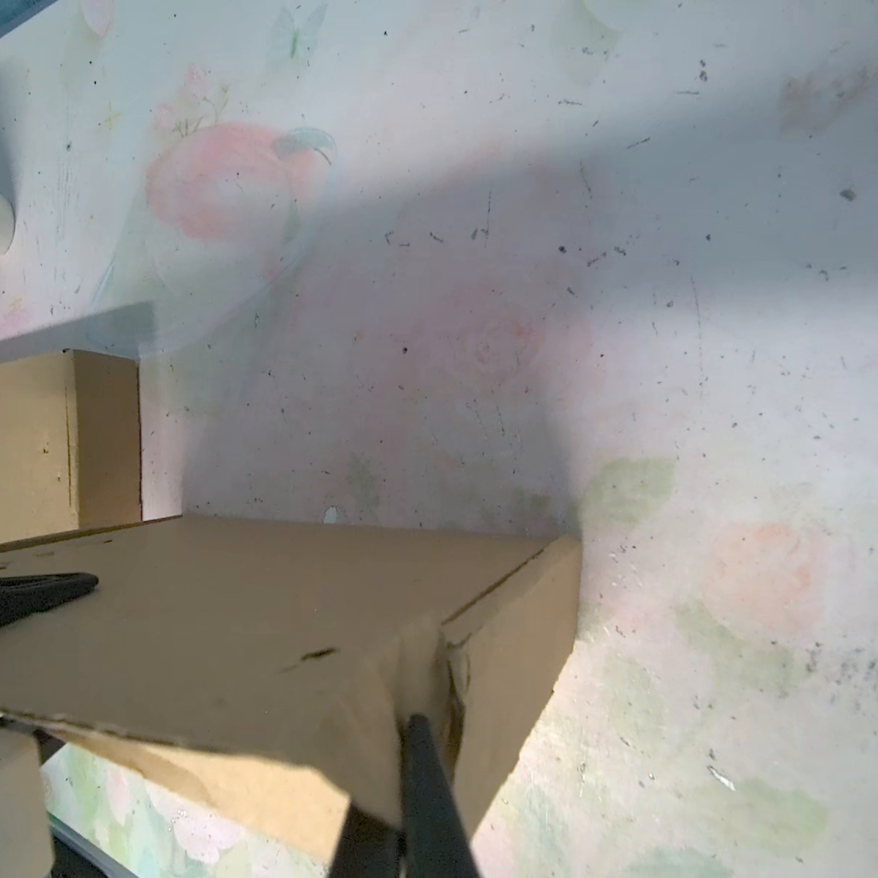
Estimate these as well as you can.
Q: Which way is the box at <25, 431>, left or right of the gripper jaws?
A: left
Q: Distance of the box at <25, 431> from the lens? Report lengths in meters. No need to be exact.
A: 0.38 meters
